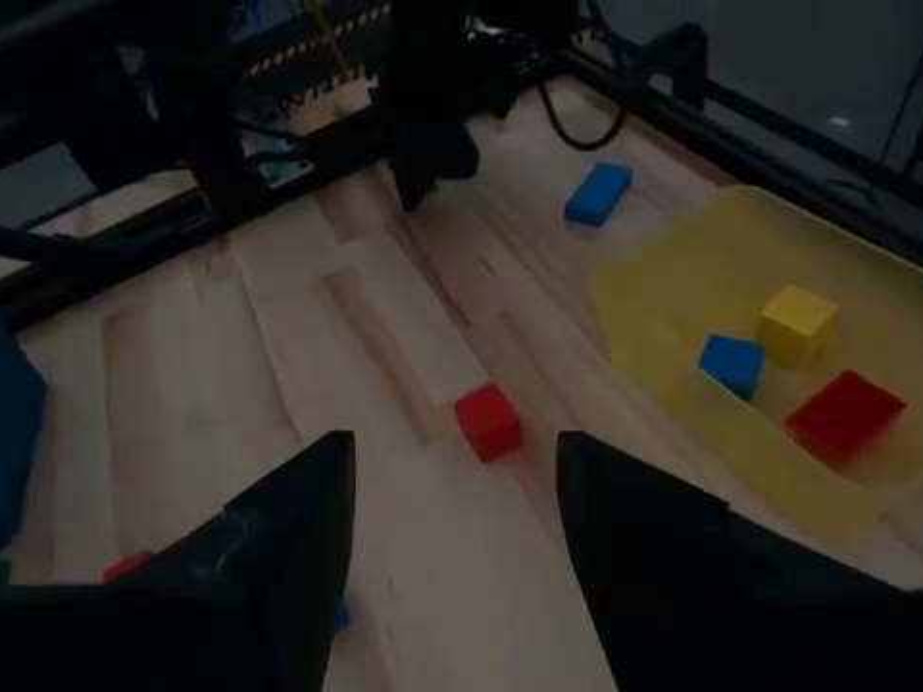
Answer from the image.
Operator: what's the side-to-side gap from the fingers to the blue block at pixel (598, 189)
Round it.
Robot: right 15 cm
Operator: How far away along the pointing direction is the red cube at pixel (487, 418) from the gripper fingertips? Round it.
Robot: around 24 cm
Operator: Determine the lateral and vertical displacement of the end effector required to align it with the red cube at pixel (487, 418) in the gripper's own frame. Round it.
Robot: right 4 cm / down 11 cm
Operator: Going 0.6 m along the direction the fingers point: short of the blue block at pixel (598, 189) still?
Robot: no
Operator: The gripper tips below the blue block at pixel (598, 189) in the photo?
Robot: yes
